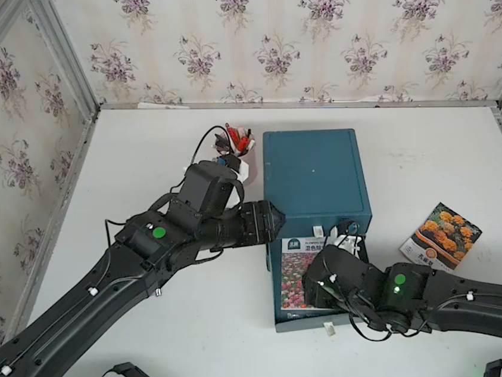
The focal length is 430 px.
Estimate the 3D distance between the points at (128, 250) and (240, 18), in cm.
71.1
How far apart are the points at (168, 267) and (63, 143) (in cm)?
74.4
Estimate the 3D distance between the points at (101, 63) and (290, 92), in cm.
51.1
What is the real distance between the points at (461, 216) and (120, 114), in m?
0.936
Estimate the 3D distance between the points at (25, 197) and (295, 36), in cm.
73.1
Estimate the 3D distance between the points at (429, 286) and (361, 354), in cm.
33.9
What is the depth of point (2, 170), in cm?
89.0
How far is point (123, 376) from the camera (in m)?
0.650
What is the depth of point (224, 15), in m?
1.060
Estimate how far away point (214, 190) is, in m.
0.570
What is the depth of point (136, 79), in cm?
119.7
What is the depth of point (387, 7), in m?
1.052
